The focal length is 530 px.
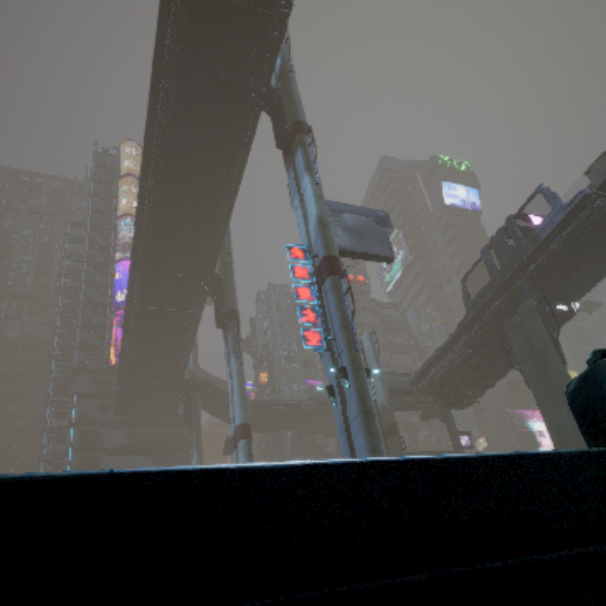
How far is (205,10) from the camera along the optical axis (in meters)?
27.0

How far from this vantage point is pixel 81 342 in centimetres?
6089

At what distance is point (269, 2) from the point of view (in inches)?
1061

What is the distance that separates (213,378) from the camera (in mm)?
55307

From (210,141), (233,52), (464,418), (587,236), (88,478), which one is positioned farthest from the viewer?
(464,418)

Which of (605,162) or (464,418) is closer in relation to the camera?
(605,162)

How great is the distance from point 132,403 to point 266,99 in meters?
36.5

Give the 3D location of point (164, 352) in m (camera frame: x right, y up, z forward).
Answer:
(-12.04, -4.62, 48.95)

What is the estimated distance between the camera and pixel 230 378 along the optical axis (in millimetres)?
36573

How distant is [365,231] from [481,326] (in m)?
10.1

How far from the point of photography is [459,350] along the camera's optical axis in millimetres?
32401

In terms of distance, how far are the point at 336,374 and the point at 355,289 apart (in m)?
57.5

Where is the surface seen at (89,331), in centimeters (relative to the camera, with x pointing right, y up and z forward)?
(-2309, -342, 6207)

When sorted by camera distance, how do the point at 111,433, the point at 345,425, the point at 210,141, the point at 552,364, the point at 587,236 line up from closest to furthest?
the point at 345,425, the point at 552,364, the point at 587,236, the point at 210,141, the point at 111,433

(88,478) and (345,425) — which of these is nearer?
(88,478)

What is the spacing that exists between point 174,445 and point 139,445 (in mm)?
3426

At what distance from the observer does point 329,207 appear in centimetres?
2628

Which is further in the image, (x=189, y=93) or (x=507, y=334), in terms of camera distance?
(x=189, y=93)

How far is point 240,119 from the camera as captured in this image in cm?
3165

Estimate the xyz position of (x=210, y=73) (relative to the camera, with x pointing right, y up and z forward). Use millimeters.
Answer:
(-4539, 11738, 29405)

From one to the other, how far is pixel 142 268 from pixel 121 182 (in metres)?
42.4

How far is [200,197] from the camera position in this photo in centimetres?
3569

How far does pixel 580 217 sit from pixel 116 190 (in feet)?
204
